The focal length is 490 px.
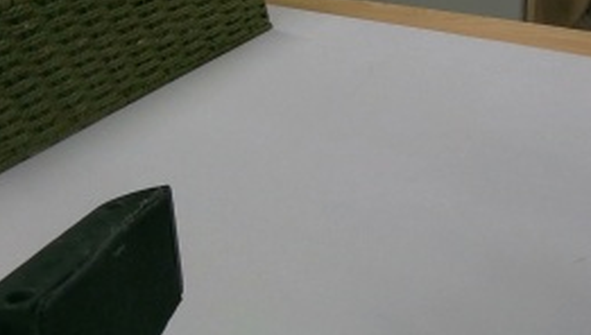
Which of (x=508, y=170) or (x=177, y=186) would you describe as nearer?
(x=508, y=170)

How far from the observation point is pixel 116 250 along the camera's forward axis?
76 millimetres

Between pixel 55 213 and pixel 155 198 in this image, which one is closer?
pixel 155 198

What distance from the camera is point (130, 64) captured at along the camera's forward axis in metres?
0.48

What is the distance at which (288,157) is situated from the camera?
0.36 m

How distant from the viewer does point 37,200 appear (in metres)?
0.39

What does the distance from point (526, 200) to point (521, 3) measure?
1.37 metres

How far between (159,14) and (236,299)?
0.32 m

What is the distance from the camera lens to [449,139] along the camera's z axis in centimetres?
33.8

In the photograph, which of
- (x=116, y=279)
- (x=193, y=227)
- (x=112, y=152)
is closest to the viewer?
(x=116, y=279)

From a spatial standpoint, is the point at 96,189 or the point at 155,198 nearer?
the point at 155,198

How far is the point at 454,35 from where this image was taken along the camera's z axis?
472 mm

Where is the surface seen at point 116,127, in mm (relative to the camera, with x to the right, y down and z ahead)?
(-156, -35, 461)

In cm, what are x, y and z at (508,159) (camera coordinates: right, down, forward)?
(13.9, -0.5, 30.6)

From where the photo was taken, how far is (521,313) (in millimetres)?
218

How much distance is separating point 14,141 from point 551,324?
0.42m

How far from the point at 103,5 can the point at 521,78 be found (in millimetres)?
363

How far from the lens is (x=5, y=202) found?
39.9 centimetres

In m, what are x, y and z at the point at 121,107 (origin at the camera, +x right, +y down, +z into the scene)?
(-0.161, -0.056, 0.490)

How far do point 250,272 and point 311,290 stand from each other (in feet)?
0.13

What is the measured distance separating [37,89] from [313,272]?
30.3cm

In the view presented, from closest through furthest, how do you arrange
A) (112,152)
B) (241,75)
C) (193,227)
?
1. (193,227)
2. (112,152)
3. (241,75)

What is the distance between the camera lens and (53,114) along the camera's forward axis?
45.1cm
